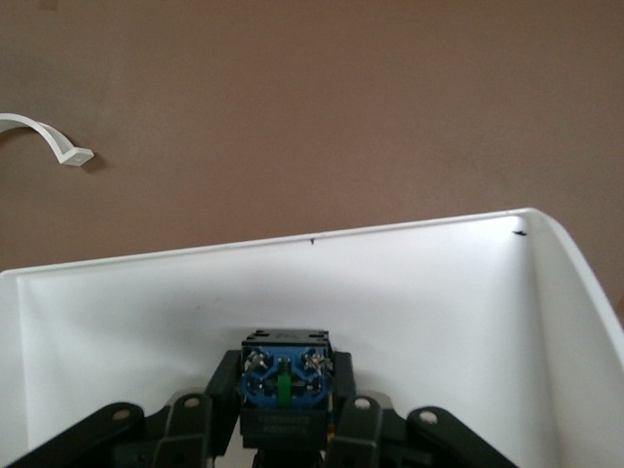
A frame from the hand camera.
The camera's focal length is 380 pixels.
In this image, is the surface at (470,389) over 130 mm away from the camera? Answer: yes
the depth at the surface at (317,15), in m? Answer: 0.394
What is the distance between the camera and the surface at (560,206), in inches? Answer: 14.2
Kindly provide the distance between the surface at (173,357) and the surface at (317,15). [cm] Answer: 36.6
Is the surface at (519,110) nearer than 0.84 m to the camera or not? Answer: yes
